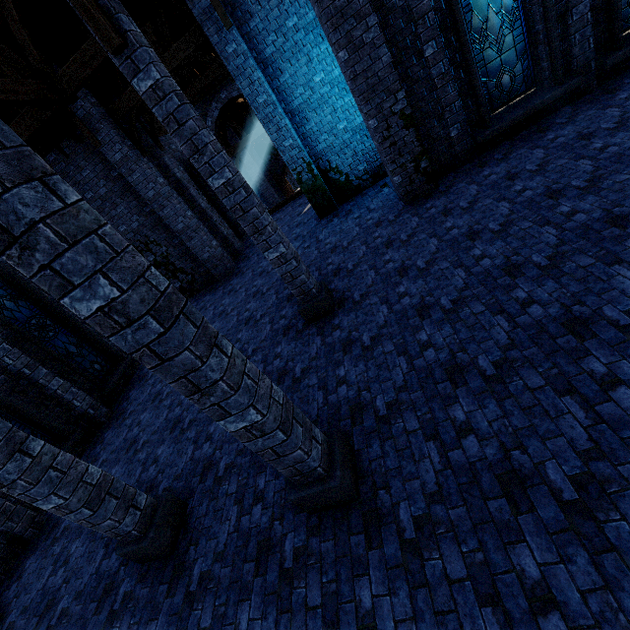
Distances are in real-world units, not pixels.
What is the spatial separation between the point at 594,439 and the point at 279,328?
20.1 ft

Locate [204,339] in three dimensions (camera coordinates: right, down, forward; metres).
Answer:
(-0.95, 0.21, 2.71)

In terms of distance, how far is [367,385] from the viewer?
4.96 meters

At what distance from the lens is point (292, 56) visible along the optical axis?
9828 mm

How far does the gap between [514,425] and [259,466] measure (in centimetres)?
362

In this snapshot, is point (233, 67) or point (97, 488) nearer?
point (97, 488)

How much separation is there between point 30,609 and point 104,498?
360 cm

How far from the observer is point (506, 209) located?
632cm

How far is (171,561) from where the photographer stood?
4578 millimetres

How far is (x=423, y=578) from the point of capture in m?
2.91

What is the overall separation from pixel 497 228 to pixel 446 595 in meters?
5.73

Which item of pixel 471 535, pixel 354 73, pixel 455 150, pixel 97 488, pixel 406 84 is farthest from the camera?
pixel 455 150

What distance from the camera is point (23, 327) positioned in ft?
30.0

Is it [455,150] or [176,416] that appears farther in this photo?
[455,150]

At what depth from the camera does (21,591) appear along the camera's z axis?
5.97m

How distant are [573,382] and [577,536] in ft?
4.97

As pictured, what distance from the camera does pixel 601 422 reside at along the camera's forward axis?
3.02 metres

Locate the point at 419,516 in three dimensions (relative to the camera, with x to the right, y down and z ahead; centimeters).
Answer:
(109, 210, 329)

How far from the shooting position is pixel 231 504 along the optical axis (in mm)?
4730

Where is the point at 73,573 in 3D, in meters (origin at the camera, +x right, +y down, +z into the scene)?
(-4.25, 4.54, 5.54)

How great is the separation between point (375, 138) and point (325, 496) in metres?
8.14

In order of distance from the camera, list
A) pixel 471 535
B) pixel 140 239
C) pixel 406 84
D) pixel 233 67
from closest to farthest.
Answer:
1. pixel 471 535
2. pixel 406 84
3. pixel 233 67
4. pixel 140 239

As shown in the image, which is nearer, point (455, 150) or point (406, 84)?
point (406, 84)
